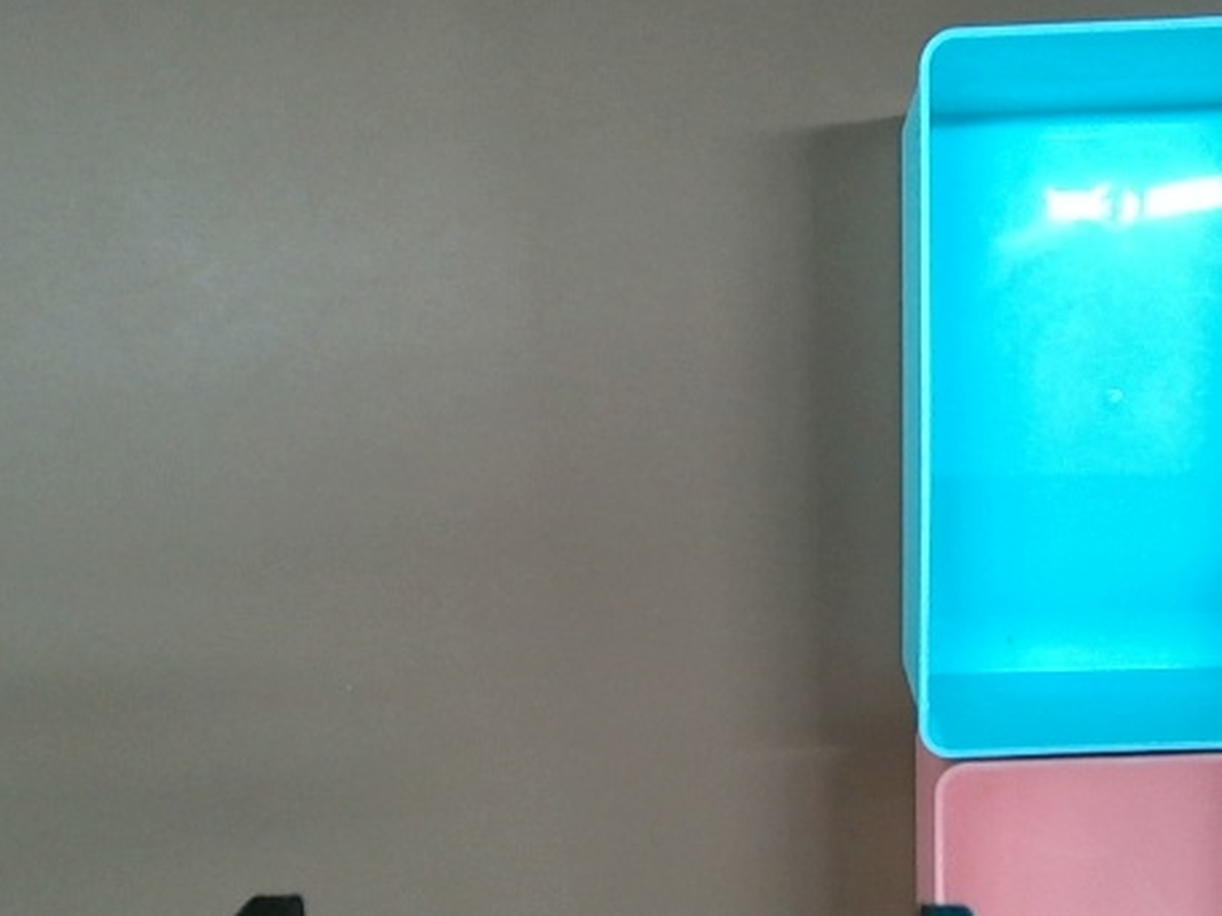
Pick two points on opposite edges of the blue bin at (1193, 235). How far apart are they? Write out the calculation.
Real span ≈ 32.2 cm
Edges: (1203, 20), (1203, 748)
Span in pixels = 748 − 20 = 728 px
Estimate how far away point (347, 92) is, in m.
0.537
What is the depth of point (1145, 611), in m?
0.571
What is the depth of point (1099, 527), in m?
0.565
